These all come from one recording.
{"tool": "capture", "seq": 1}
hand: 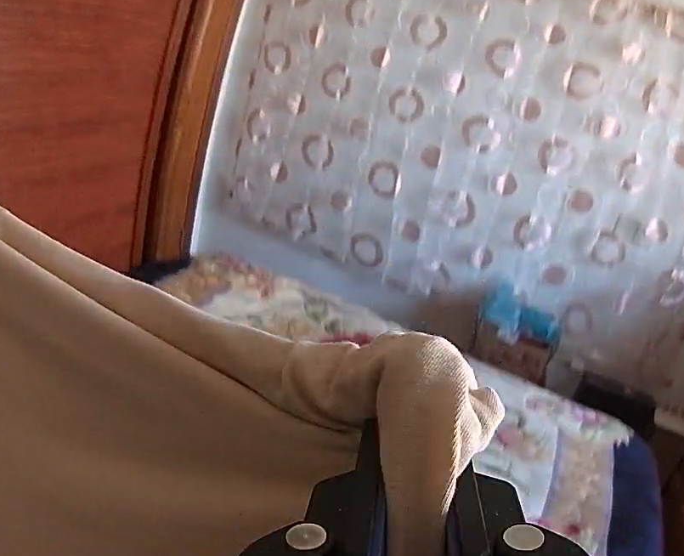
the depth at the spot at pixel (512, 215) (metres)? approx. 1.96 m
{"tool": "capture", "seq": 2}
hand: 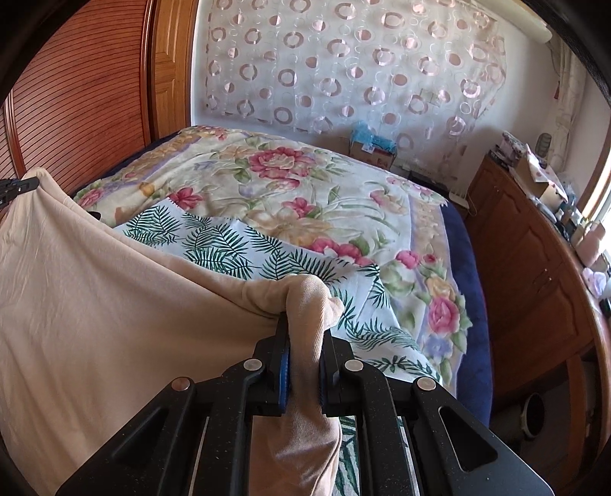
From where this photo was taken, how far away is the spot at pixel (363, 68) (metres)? approx. 1.18 m
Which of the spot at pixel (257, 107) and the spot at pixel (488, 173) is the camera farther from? the spot at pixel (257, 107)
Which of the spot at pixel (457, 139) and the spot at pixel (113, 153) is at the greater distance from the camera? the spot at pixel (457, 139)
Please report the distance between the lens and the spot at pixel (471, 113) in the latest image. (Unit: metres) approx. 1.12 m
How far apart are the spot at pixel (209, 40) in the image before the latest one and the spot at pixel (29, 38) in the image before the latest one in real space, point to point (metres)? approx. 1.33 m
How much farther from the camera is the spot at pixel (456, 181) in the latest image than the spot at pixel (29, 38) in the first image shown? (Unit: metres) 0.70 m
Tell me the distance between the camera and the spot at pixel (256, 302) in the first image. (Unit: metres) approx. 1.43 m
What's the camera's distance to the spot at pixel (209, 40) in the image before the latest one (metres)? approx. 2.06 m
